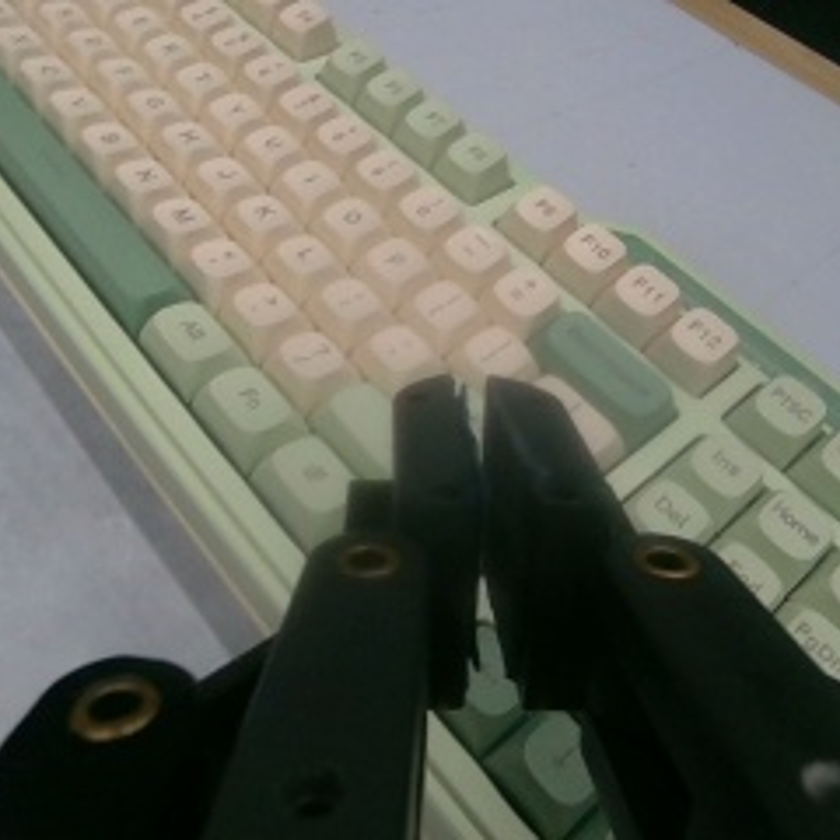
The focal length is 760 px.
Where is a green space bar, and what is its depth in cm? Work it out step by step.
Pixel: (96, 236)
Edges: (34, 208), (78, 169)
Apparent size = √((78 − 34)² + (208 − 169)²) = 59 px
Actual size ≈ 1.6 cm
Depth = focal length × actual size ÷ apparent size = 760 × 1.6 ÷ 59 = 20.6 cm
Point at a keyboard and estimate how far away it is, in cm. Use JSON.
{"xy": [267, 236], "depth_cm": 19.8}
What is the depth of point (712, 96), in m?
0.358
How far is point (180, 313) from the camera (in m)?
0.178
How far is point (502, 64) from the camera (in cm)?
34.0
